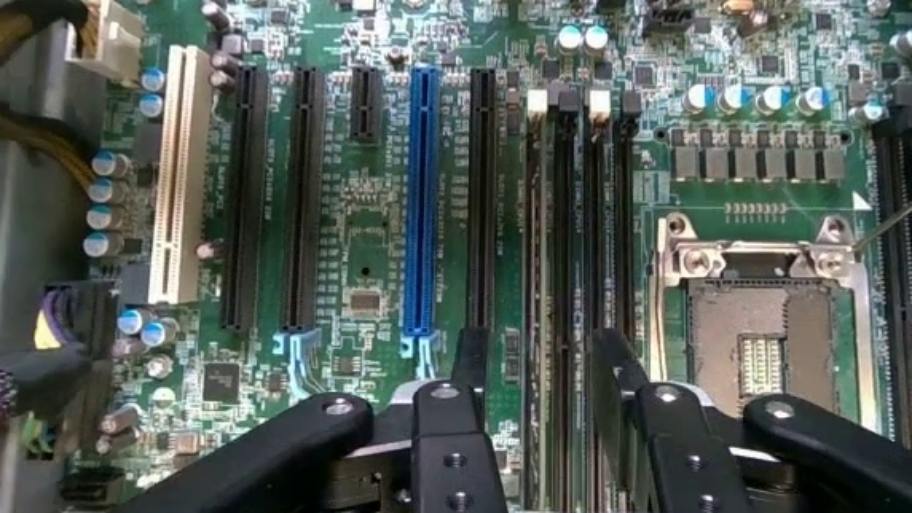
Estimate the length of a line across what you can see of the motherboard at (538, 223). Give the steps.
Actual span: about 27.5 cm
Opposite edges: (92, 259), (879, 196)
Span in pixels = sqrt((879 - 92)^2 + (259 - 196)^2) = 790 px
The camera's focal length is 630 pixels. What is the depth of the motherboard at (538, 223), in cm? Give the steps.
Depth = focal length * actual span / span in pixels = 630 * 27.5 / 790 = 21.9 cm
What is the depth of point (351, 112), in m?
0.216
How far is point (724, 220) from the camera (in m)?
0.219
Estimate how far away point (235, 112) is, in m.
0.214
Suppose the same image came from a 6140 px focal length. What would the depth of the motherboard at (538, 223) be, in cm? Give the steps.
Depth = focal length * actual span / span in pixels = 6140 * 27.5 / 790 = 213.7 cm
